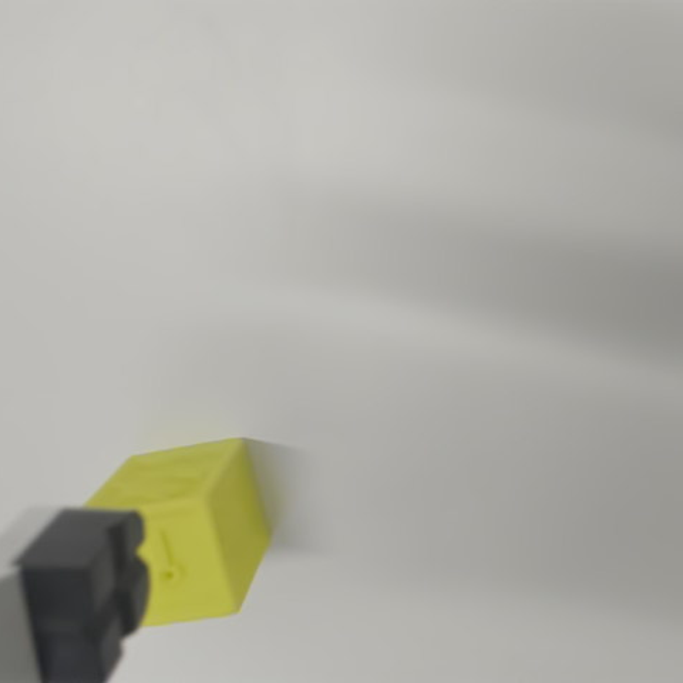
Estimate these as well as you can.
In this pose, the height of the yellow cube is 52 millimetres.
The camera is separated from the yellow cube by 282 millimetres.
